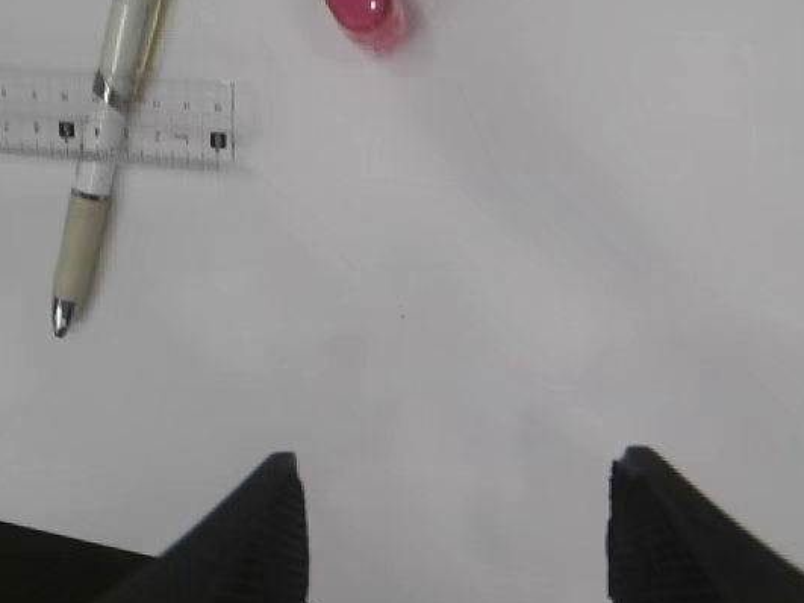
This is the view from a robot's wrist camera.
Is the pink sharpener at (364, 8) positioned to the left or right of the gripper in this frame?
left
Determine the axial distance between the fingertips and the pink sharpener at (364, 8). Use millimetres. Just the number.
130
In the image, to point at the pink sharpener at (364, 8), up or down for the end effector?
up
